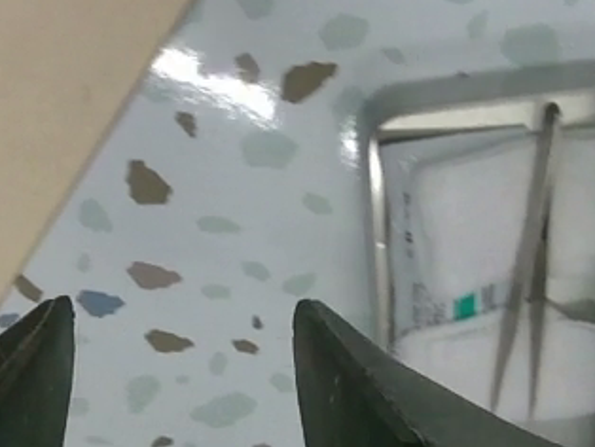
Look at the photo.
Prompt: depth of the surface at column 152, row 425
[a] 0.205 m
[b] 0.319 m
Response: b

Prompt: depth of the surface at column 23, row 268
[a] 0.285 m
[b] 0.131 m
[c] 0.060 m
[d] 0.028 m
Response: a

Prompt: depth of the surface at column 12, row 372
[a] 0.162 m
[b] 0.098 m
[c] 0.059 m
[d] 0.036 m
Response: b

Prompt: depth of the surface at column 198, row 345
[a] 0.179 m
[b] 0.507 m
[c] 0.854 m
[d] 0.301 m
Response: d

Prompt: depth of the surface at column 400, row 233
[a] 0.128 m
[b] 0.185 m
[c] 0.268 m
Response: c

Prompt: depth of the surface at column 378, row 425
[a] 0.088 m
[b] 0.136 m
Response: a

